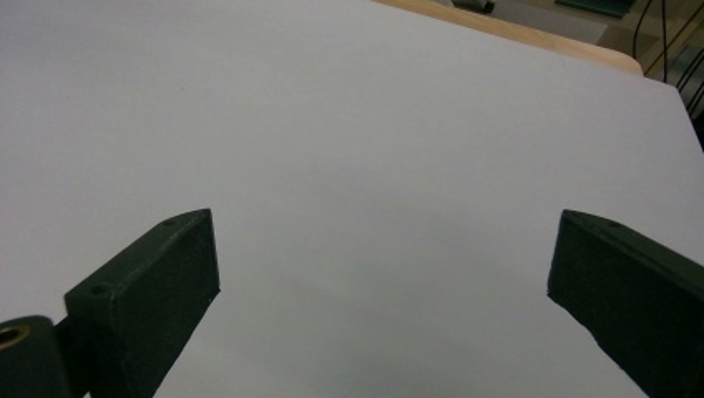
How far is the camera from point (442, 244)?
0.597 ft

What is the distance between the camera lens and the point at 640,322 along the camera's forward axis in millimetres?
70

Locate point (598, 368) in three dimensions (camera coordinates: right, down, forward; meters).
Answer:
(0.103, 0.071, 0.149)

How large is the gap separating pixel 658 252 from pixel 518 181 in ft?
0.502

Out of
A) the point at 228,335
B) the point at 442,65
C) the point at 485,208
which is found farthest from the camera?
the point at 442,65

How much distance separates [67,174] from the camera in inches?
7.38

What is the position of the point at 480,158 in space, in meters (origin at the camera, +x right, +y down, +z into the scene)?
(0.081, -0.025, 0.227)

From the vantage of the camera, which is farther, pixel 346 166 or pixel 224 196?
pixel 346 166

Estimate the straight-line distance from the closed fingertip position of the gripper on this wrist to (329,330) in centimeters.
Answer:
6.3

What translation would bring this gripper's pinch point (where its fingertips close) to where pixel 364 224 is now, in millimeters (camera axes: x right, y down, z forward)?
(-2, 7, 73)

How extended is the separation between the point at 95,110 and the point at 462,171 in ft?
0.751

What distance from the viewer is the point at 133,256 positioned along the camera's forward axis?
0.223 ft

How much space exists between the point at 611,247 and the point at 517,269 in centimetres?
10.7

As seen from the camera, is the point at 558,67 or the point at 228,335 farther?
the point at 558,67

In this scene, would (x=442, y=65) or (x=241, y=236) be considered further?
(x=442, y=65)

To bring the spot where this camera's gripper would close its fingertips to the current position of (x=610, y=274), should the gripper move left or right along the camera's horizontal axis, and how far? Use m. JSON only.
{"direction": "right", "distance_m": 0.046}

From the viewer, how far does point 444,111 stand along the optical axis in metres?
0.256

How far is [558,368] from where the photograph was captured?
0.147m

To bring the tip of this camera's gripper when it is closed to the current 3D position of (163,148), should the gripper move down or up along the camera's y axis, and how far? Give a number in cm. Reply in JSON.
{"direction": "up", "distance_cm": 3.5}

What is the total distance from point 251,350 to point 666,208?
24.6 cm

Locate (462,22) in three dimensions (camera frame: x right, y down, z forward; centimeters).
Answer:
(12.3, -19.6, 39.9)

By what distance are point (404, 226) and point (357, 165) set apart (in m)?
0.049

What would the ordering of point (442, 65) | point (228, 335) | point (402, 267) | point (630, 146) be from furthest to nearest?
1. point (442, 65)
2. point (630, 146)
3. point (402, 267)
4. point (228, 335)

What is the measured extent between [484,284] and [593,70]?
26.4 centimetres

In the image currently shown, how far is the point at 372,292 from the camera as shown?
0.530 ft

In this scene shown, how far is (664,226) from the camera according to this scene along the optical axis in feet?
0.673

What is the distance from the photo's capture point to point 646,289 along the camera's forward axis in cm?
6.8
